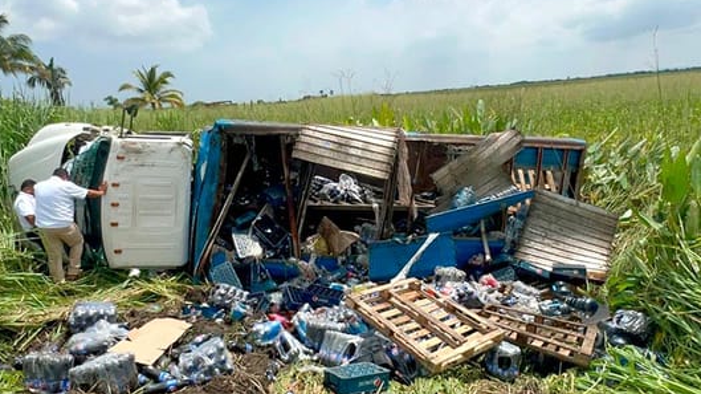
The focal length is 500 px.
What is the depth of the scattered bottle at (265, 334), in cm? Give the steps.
Opposite edges: (251, 329), (283, 329)
Physical size ≈ 30.8 cm
Size in pixels = 283 - 251 = 32 px
Distance from the camera = focal length * physical size / size in pixels = 500 * 30.8 / 32 = 481.2 cm
